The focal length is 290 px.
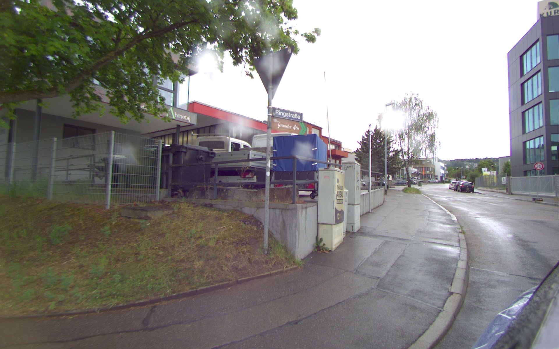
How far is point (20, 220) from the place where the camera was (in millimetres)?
6020

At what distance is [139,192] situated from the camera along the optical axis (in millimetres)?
7141

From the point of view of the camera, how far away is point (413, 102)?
137ft

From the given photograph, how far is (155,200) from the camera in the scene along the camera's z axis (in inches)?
257

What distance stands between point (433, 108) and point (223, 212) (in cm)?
4085

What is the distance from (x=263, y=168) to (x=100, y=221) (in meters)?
4.10

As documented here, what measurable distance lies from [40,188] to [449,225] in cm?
1104

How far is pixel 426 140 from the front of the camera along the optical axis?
38.6 m

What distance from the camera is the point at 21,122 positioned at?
1454cm

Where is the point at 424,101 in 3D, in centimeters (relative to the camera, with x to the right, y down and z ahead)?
(2122, -958, 4134)

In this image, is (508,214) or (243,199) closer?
(243,199)

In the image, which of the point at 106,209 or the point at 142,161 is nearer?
the point at 106,209

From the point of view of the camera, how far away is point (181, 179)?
262 inches

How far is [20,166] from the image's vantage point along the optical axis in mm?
8000

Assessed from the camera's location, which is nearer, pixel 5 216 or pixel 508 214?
pixel 5 216

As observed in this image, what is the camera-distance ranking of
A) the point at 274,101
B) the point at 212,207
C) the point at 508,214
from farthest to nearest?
the point at 508,214
the point at 212,207
the point at 274,101

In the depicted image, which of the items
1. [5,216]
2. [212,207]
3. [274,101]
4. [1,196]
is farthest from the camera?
[1,196]

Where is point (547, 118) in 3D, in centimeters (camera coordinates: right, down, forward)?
(3362, -627, 3578)

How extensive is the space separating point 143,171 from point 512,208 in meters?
19.1

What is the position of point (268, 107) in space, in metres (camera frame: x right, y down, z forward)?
(-0.12, -0.95, 4.47)

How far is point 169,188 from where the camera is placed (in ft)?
21.7

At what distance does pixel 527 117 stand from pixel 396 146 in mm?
17893

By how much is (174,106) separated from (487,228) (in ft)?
48.3
